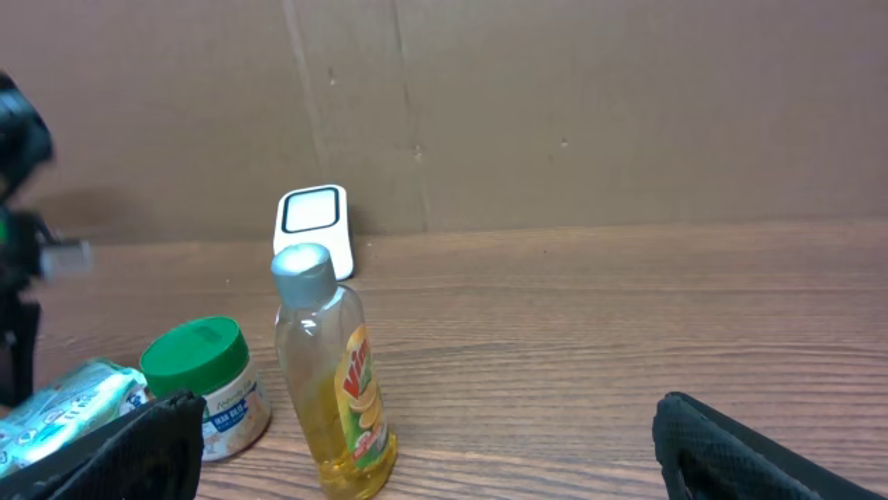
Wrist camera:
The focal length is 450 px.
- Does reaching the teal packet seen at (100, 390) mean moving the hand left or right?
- left
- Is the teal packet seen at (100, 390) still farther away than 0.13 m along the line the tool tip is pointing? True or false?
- true
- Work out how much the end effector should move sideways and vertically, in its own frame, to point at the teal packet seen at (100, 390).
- left by 0.246 m, down by 0.156 m
